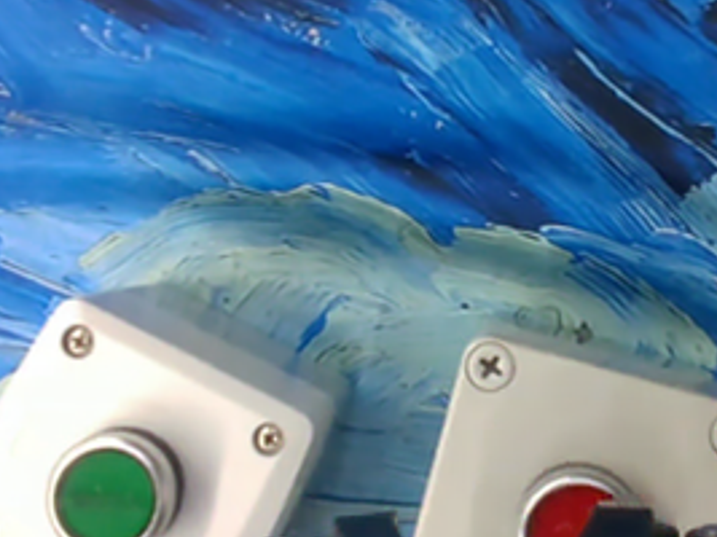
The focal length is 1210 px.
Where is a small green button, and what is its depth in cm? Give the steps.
Position in the image: (108, 490)
Edges: (55, 500), (157, 500)
Span in the image = 157 - 55 = 102 px
True span ≈ 2.3 cm
Depth = focal length × true span / span in the image = 1210 × 2.3 / 102 = 27.3 cm
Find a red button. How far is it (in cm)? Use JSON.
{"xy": [549, 530], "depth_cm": 26.6}
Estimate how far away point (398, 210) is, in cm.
35.8
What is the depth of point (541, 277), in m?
0.36
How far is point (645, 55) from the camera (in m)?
0.36
